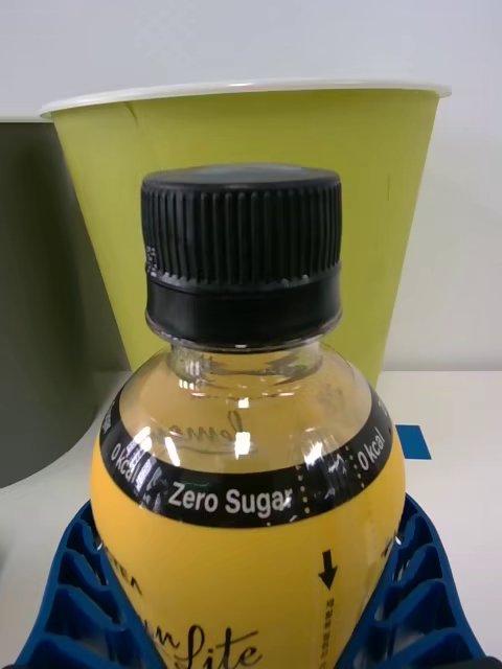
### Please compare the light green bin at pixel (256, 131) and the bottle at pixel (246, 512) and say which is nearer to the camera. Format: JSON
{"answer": "bottle"}

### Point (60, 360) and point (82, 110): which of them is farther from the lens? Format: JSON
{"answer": "point (60, 360)"}

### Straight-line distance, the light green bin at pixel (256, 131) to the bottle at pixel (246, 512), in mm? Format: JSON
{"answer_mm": 122}

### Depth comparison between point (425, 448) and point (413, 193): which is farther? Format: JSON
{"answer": "point (425, 448)"}

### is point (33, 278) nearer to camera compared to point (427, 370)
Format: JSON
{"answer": true}

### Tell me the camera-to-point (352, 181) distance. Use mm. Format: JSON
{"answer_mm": 160}

